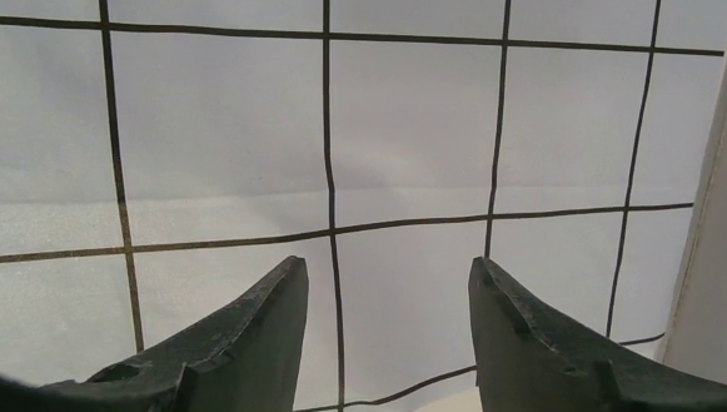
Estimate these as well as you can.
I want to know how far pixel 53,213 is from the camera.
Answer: 206 millimetres.
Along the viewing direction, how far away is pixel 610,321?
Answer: 297 millimetres.
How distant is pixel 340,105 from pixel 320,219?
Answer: 49 millimetres.
